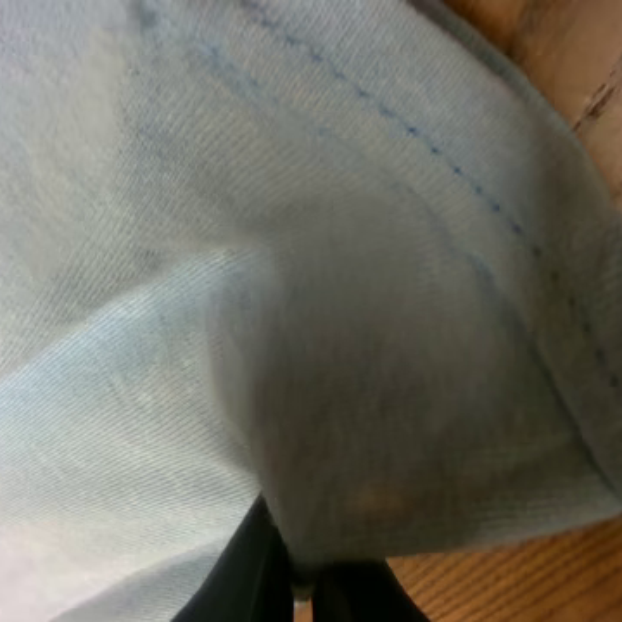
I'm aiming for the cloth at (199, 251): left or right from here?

left

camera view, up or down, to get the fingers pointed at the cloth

up

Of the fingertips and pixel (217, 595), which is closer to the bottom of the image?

pixel (217, 595)

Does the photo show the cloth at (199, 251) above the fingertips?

yes

